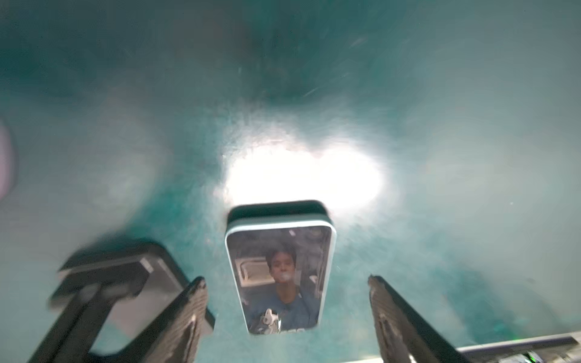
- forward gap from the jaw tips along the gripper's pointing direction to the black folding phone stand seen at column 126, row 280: 2.4 cm
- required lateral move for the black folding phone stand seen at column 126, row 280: left
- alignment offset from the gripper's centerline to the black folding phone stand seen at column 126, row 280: left by 9.7 cm / down by 2.2 cm
